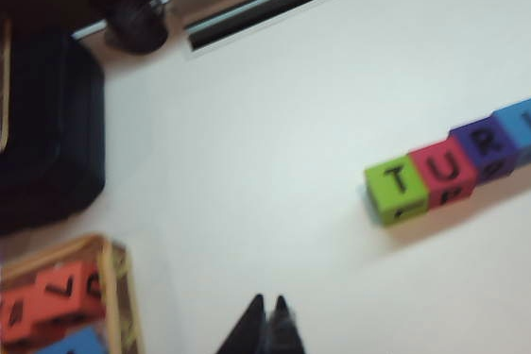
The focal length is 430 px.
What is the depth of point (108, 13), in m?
0.627
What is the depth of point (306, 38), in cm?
64.0
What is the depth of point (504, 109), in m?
0.455
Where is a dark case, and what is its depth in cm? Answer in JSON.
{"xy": [42, 135], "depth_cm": 49.8}
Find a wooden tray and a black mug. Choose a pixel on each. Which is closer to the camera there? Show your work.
Wooden tray: at (71, 314), depth ≈ 42.2 cm
Black mug: at (137, 12), depth ≈ 63.9 cm
Comparison: 42.2 < 63.9
Answer: wooden tray
